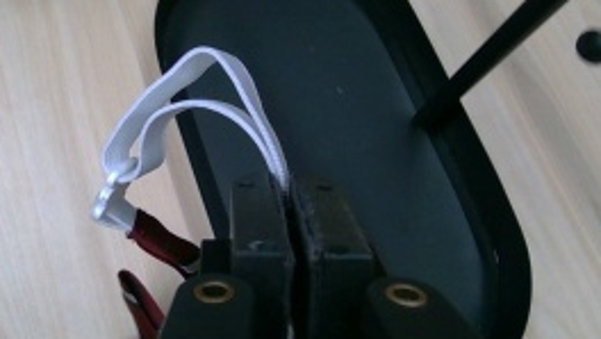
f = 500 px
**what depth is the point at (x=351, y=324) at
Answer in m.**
0.077 m.

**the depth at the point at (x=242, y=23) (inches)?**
12.7 in, roughly.

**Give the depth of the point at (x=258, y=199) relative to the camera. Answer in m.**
That's 0.096 m.

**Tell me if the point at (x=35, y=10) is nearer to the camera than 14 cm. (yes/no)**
no

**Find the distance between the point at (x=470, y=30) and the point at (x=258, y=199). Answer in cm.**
29.8 cm

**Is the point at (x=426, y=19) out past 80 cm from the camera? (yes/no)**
no

